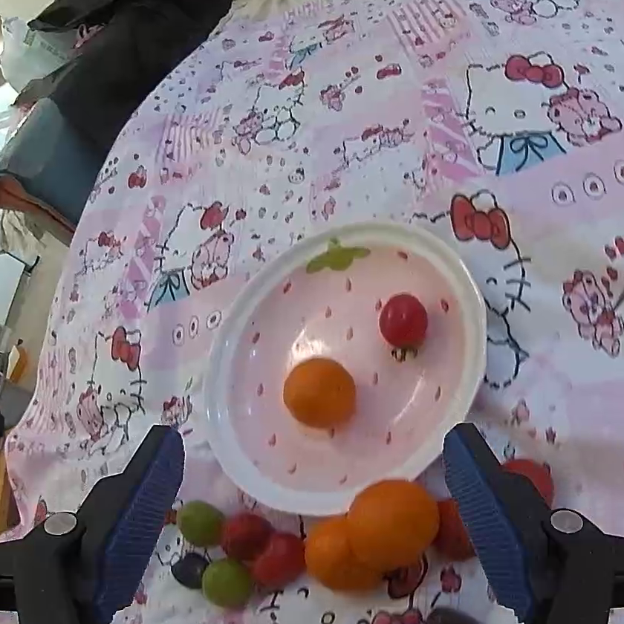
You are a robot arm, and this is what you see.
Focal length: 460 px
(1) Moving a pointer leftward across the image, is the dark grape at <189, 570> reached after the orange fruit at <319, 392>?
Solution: yes
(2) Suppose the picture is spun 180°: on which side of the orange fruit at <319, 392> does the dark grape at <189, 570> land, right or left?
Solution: right
